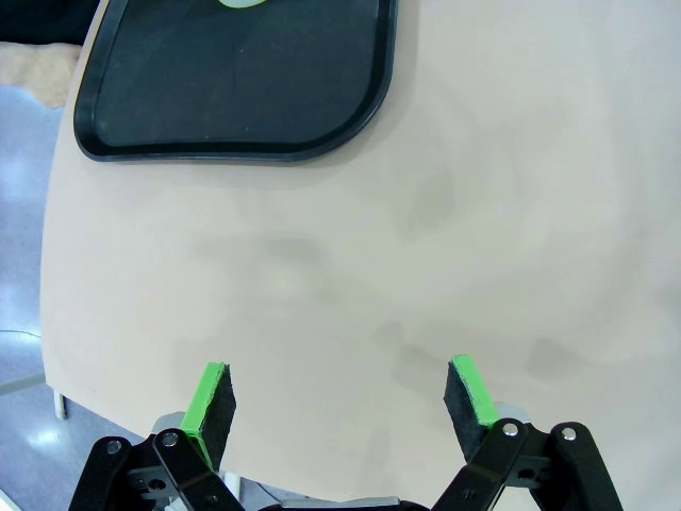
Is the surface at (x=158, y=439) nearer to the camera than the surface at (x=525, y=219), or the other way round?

surface at (x=158, y=439)

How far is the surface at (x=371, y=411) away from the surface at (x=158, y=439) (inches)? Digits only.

6.0

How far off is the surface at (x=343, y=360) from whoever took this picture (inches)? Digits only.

8.8

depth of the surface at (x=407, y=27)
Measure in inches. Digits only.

8.3

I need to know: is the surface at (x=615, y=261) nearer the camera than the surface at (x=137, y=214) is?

Yes

